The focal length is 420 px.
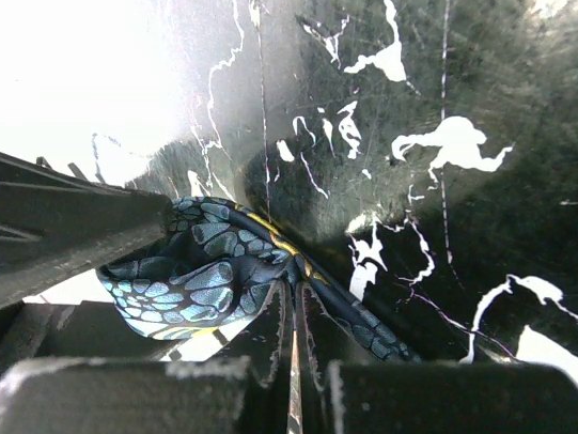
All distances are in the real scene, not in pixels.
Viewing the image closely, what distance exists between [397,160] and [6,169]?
0.380 feet

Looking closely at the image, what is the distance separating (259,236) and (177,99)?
0.204ft

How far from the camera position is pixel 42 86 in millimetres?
432

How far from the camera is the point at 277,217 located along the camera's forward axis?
14.5cm

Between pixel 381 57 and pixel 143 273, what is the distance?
0.103 m

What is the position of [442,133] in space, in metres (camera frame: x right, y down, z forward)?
(0.027, -0.015, 0.072)

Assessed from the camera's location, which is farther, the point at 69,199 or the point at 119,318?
the point at 119,318

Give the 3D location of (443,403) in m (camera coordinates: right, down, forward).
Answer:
(0.012, 0.014, 0.031)

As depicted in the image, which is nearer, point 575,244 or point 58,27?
point 575,244

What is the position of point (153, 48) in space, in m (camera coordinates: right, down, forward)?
(-0.049, -0.061, 0.155)

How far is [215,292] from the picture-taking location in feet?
0.459

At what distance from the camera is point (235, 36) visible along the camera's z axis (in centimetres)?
10.9

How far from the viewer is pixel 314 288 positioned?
0.440 feet

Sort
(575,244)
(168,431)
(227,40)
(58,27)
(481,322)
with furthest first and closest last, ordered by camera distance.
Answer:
(58,27) → (227,40) → (481,322) → (575,244) → (168,431)

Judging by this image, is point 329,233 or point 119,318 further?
point 119,318

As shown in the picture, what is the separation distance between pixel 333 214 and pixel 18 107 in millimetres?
762

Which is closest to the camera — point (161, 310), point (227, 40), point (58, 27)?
point (227, 40)

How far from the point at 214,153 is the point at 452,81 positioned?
0.357ft

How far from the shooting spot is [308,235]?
0.437ft

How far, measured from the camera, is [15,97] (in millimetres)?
686

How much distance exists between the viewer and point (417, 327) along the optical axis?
0.362 feet

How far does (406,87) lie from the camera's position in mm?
74

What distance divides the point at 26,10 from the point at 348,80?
313 mm
